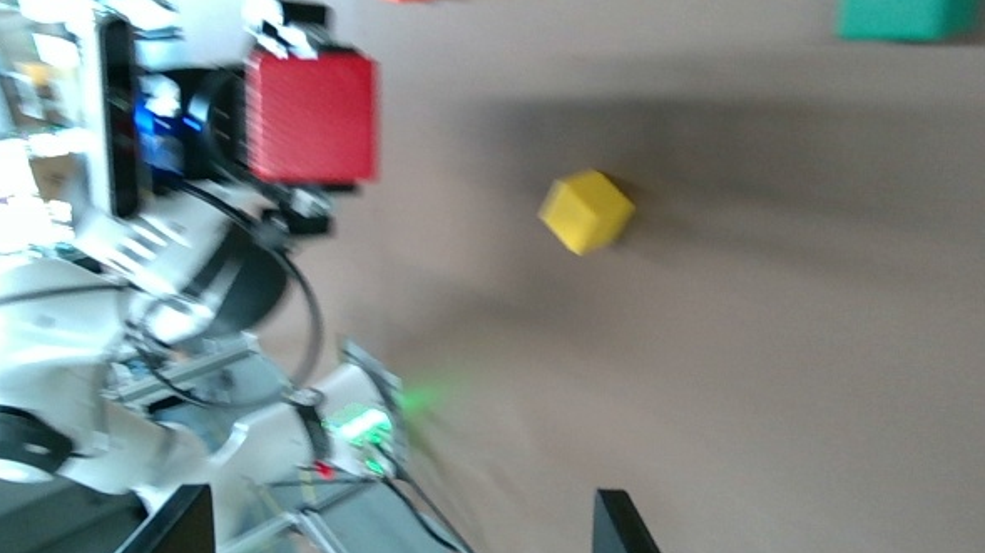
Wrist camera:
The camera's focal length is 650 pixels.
1. If a robot sorting these two by position mixed up its rule and ordered them right-to-left instead of left-to-right, which comes first, the red block seen at (311,116) or the yellow block seen at (584,211)?
The yellow block.
2. Reading the picture downward from its upper edge, which comes last, the red block seen at (311,116) or the yellow block seen at (584,211)?
The yellow block.
3. Working up from the photo's lower edge, would the yellow block seen at (584,211) be met later than the red block seen at (311,116)?
No.
4. Suppose the robot spins its wrist half a turn around the camera's viewing axis. Would the yellow block seen at (584,211) then appear left or right of the red block seen at (311,116)?
Left.
